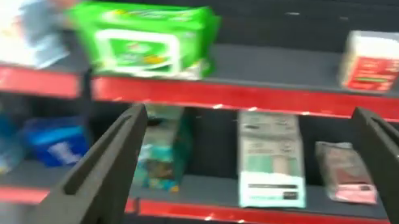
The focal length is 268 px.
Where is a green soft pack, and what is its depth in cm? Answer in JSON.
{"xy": [144, 39], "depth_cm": 38.3}
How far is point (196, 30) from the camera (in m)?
0.38
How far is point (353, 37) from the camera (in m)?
0.43
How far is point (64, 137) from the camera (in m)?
0.67
